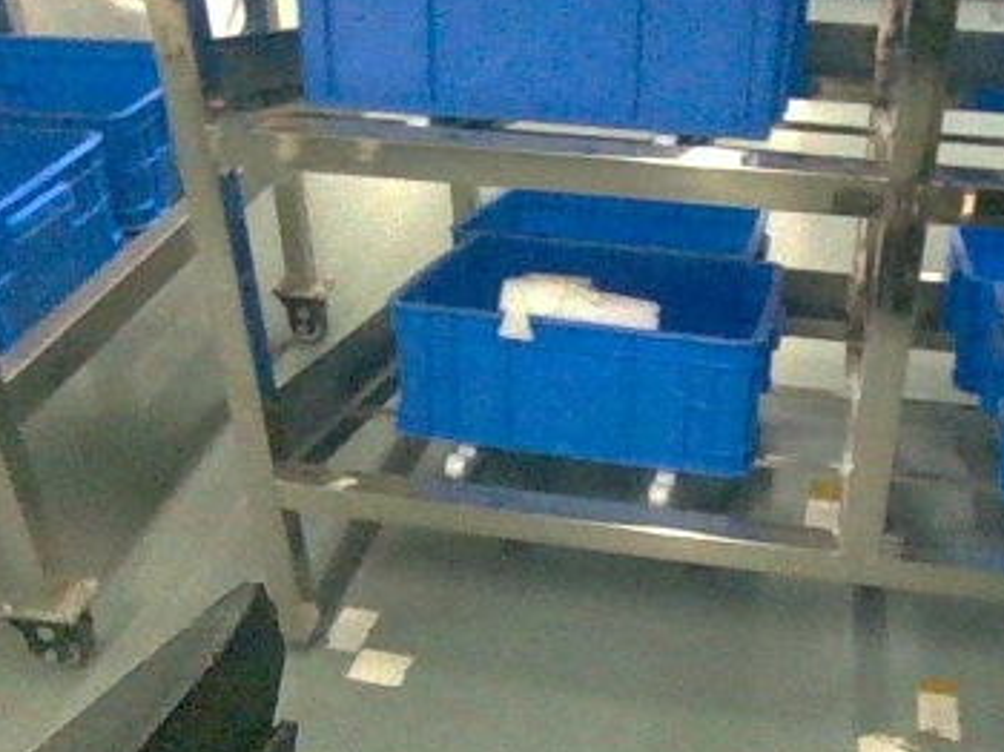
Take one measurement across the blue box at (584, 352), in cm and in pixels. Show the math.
Actual size ≈ 41.2 cm
Edges: (396, 334), (767, 371)
Size in pixels = sqrt((767 - 396)^2 + (371 - 334)^2) = 373 px
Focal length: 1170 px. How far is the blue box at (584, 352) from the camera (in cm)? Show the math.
Distance from the camera = focal length * actual size / size in pixels = 1170 * 41.2 / 373 = 129.2 cm
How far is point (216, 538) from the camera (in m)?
1.594
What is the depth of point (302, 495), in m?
1.271
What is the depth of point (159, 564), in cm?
155.2
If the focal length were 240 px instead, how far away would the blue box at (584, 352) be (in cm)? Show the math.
Distance from the camera = focal length * actual size / size in pixels = 240 * 41.2 / 373 = 26.5 cm
